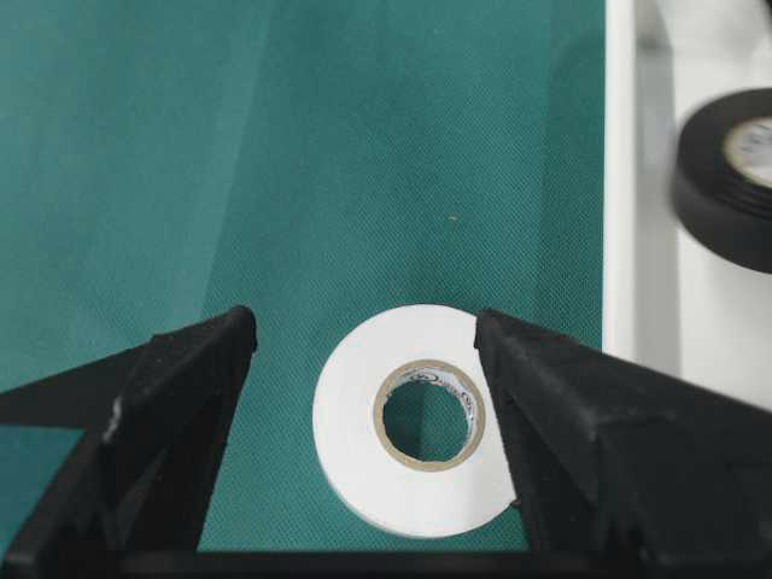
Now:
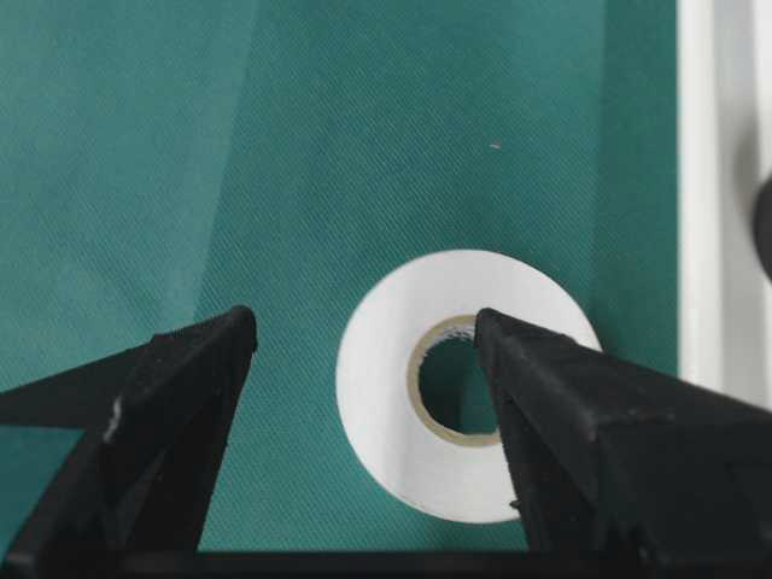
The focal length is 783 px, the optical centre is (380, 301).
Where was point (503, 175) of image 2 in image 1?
[460, 242]
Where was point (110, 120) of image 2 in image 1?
[121, 188]
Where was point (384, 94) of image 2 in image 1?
[358, 172]
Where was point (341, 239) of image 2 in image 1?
[319, 294]
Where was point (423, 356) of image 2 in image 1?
[388, 395]
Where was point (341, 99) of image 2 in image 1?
[322, 176]
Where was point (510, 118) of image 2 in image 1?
[466, 195]
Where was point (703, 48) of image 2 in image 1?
[622, 141]
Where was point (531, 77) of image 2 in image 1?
[484, 161]
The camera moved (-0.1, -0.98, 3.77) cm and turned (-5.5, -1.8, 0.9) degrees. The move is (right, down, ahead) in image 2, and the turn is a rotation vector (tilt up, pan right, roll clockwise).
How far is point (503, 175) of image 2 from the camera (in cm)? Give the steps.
Same point in image 1: (460, 242)
Lens distortion: small
Corrected for the turn = (460, 242) rotated by (5.5, 1.8, -0.9) degrees = (485, 164)
Disparity in x = 485 - 503 = -18 px
Pixels from centre = 485 - 380 = 105 px
Depth = (focal length · move right - pixels from centre · move ahead) / disparity = (783 · (-0.1) - 105 · 3.77) / (-18) = (-78.3 - 395.85) / (-18) = -474.15 / (-18) = 26.3 cm
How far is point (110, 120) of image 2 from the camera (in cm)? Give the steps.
Same point in image 1: (121, 188)
Lens distortion: small
Corrected for the turn = (121, 188) rotated by (5.5, 1.8, -0.9) degrees = (141, 115)
Disparity in x = 141 - 110 = 31 px
Pixels from centre = 141 - 380 = -239 px
Depth = (focal length · move right - pixels from centre · move ahead) / disparity = (783 · (-0.1) - (-239) · 3.77) / 31 = (-78.3 - (-901.03)) / 31 = 822.73 / 31 = 26.5 cm
